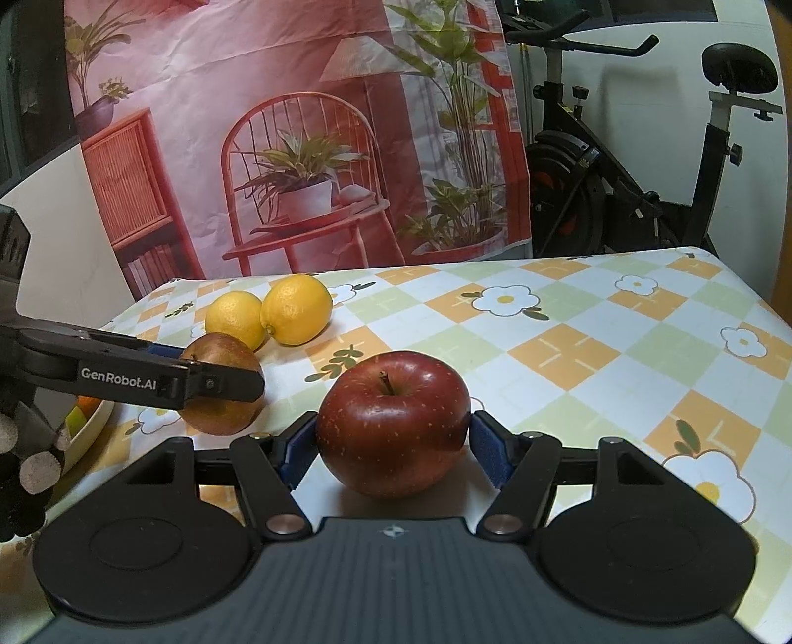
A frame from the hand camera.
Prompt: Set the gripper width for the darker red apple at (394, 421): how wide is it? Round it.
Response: ~5 centimetres.

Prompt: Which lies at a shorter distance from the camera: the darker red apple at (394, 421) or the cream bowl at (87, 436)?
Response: The darker red apple.

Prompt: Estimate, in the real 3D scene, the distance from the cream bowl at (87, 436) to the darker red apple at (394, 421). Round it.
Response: ~27 centimetres.

